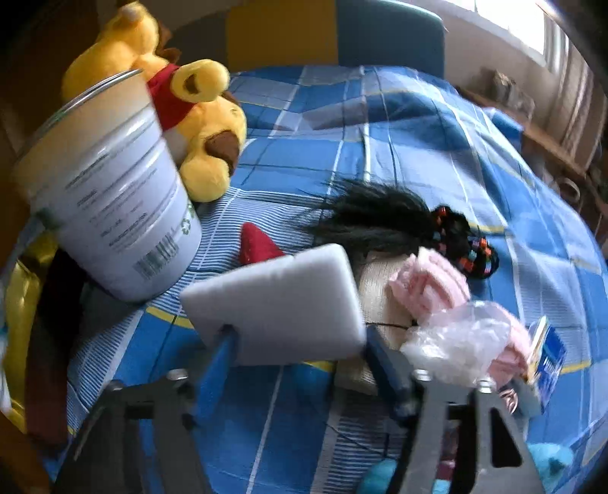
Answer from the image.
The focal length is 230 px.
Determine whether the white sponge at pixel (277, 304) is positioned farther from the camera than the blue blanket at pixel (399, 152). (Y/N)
N

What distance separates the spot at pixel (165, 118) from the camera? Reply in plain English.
I'd say 16 centimetres.

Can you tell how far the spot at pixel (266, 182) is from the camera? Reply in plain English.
Looks like 25 centimetres.

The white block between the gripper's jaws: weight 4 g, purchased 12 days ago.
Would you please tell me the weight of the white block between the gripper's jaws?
4 g

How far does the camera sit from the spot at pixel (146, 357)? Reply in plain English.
Estimated at 14 centimetres.

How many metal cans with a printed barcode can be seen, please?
Just one

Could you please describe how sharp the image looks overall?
Somewhat soft and blurry

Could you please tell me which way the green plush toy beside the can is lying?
The plush toy beside the can is actually yellow, not green.

